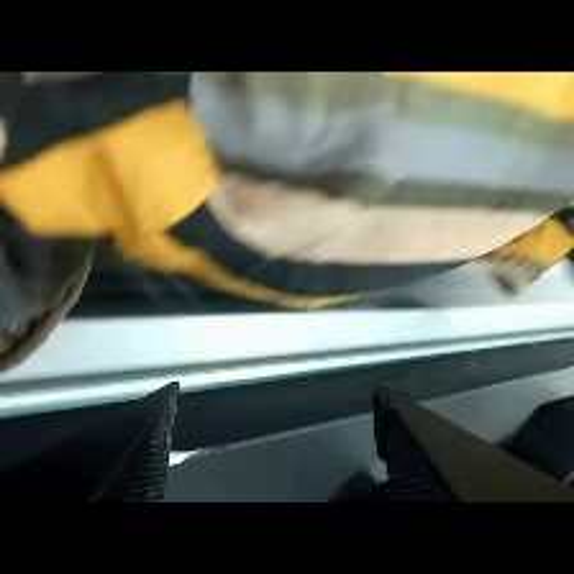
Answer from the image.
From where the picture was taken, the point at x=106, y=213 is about 15.7cm away.
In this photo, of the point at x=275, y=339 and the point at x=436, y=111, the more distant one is the point at x=275, y=339.
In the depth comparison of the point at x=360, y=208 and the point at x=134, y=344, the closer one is the point at x=360, y=208.
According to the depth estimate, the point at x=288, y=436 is 32.2cm from the camera.
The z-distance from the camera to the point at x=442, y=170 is 21.2cm.
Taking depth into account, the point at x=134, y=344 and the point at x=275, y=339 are 8.7cm apart.
